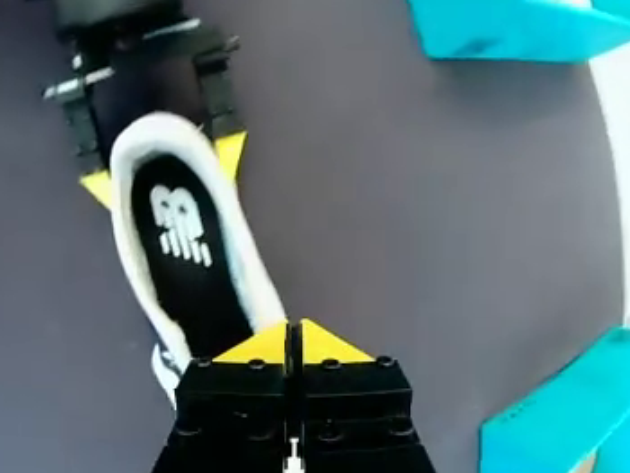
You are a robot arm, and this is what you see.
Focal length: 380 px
Judging from the image, how far is the surface at column 436, row 180 from the insole at column 182, row 236?
[1] 23 centimeters
[2] 11 centimeters
[1] 23 centimeters
From the camera's point of view, is the insole at column 182, row 236 or the surface at column 436, row 180 farther away?
[1] the surface at column 436, row 180
[2] the insole at column 182, row 236
[1] the surface at column 436, row 180
Of the surface at column 389, row 394 and the surface at column 450, row 333, which lies nearer to the camera?
[1] the surface at column 450, row 333
[2] the surface at column 389, row 394
[2] the surface at column 389, row 394
Is the surface at column 177, row 455 in excess of 2.9 centimeters from the lens?
[1] Yes
[2] No
[1] Yes
What's the z-distance of the surface at column 531, row 337 from the camera?
[1] 39 centimeters
[2] 188 centimeters
[3] 85 centimeters
[4] 412 centimeters
[1] 39 centimeters
